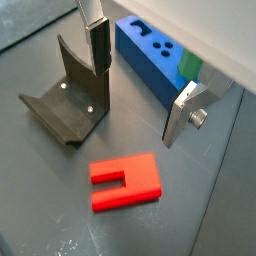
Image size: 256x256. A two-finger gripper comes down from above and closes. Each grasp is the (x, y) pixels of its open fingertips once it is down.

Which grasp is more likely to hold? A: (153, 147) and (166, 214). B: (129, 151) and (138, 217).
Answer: B

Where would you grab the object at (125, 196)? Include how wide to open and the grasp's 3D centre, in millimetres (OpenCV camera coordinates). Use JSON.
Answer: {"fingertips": [[121, 155], [129, 216]], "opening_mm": 74, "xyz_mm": [0, 64, 240]}

